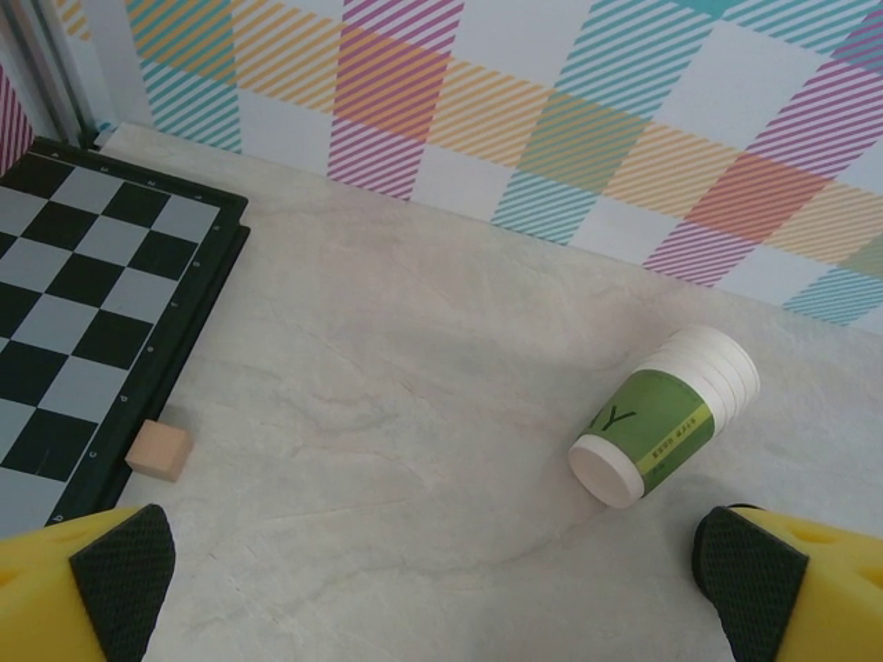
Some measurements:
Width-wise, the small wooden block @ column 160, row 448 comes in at 35 millimeters.
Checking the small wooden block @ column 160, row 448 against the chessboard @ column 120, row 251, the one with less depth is the small wooden block.
